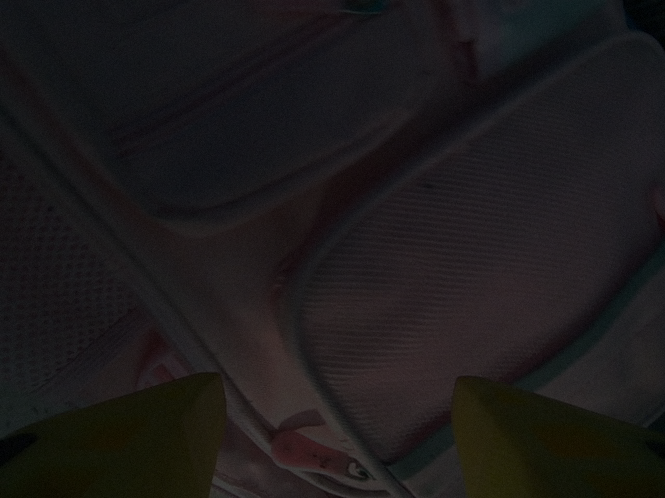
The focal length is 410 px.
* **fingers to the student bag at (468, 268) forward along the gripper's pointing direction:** 59 mm
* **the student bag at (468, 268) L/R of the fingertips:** Right
